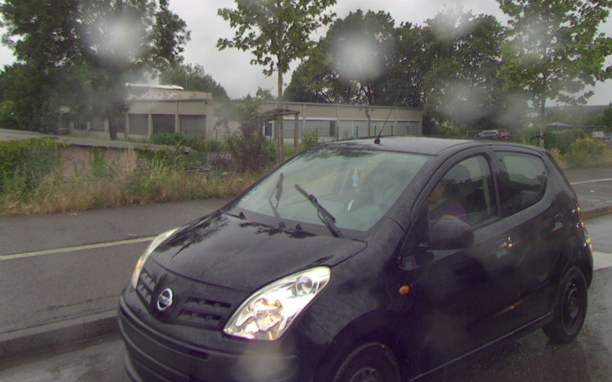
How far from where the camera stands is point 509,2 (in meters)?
20.3

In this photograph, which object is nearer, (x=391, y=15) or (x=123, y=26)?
(x=123, y=26)

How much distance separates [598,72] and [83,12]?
2638cm

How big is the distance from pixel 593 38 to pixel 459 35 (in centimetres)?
4602

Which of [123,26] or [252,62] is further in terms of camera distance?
[123,26]

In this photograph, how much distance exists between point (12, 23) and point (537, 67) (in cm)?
2981

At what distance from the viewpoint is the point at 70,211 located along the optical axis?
8008 mm

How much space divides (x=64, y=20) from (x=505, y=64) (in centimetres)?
2212

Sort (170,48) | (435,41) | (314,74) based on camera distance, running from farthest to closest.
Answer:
(314,74)
(435,41)
(170,48)

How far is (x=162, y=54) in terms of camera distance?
126ft

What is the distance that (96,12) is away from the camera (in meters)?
35.7

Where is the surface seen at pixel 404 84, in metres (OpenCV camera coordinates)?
(12.19, -12.70, 71.03)

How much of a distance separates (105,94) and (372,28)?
154 ft

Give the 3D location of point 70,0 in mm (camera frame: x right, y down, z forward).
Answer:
(-14008, -10861, 32236)

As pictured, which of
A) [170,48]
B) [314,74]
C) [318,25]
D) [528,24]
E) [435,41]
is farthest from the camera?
[314,74]

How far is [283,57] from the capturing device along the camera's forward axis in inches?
513

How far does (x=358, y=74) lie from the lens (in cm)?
7201

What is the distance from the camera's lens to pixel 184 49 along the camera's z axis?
37.4 metres

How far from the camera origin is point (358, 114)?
59075 millimetres

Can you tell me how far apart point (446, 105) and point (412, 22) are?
17.0m

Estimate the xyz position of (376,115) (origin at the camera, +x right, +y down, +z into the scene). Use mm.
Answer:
(7431, -7749, 61114)

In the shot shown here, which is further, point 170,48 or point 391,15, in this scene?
point 391,15

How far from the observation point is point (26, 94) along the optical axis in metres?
31.8
